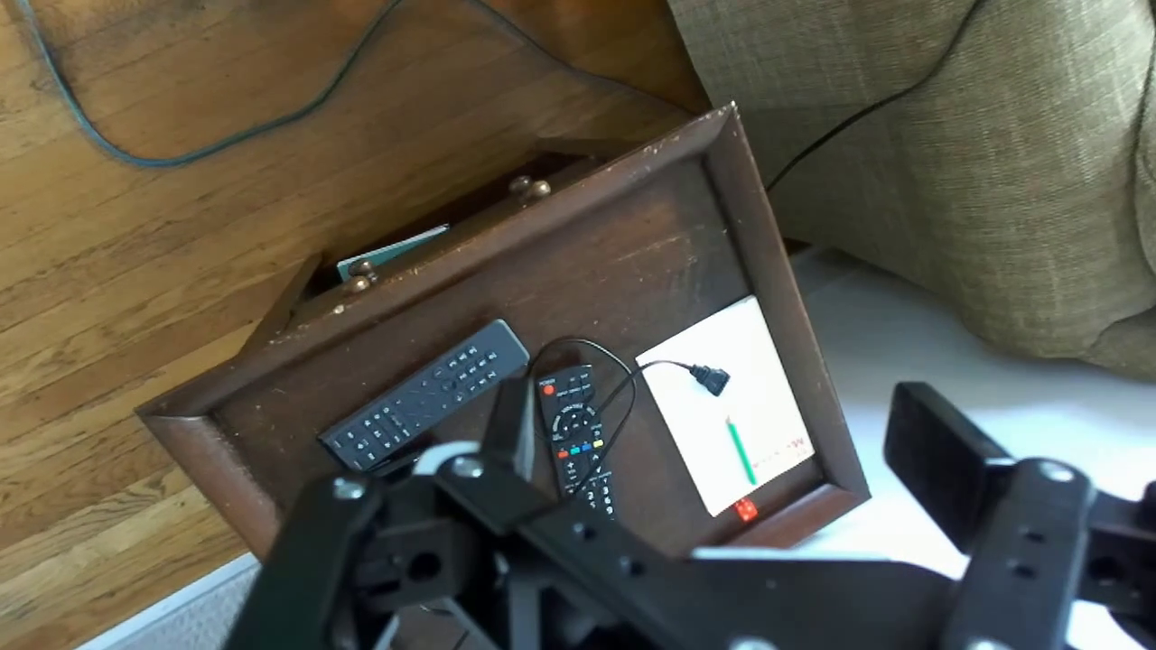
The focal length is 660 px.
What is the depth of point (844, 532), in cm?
69.2
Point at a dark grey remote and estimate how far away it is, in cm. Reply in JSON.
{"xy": [488, 357], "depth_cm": 53.2}
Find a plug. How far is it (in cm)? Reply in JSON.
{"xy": [708, 376], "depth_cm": 59.8}
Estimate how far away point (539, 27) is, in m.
1.124
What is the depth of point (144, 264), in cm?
108.3
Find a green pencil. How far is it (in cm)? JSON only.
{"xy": [732, 427], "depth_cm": 63.3}
